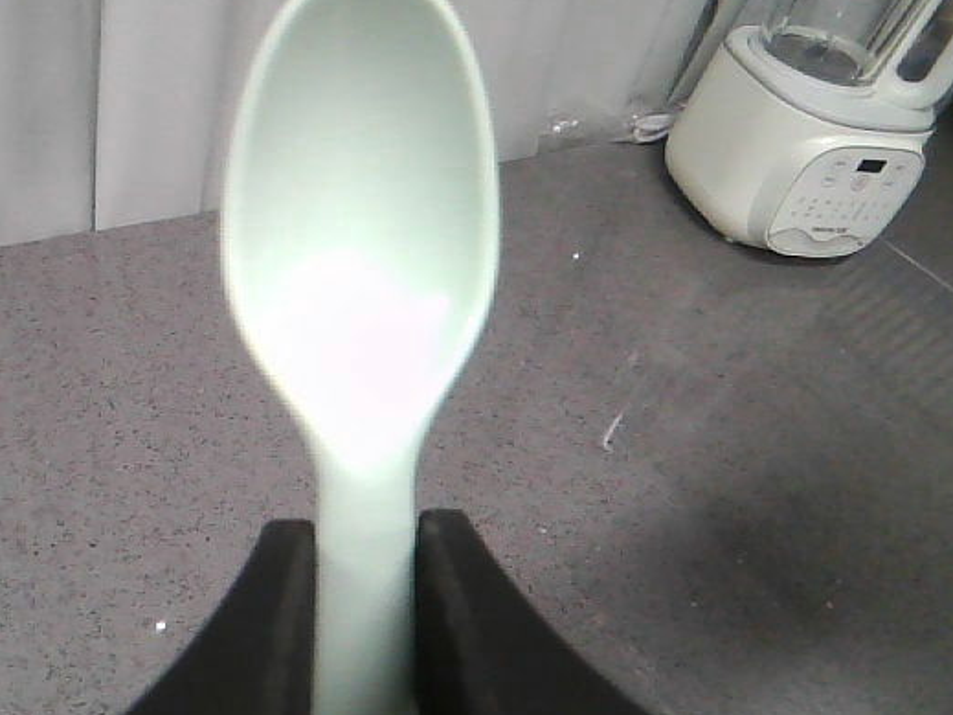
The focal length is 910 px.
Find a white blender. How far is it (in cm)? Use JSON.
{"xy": [797, 138], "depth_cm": 87.2}
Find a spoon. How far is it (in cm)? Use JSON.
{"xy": [362, 175], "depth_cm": 14.2}
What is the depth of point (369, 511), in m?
0.112
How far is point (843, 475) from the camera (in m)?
0.755
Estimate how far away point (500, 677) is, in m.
0.079
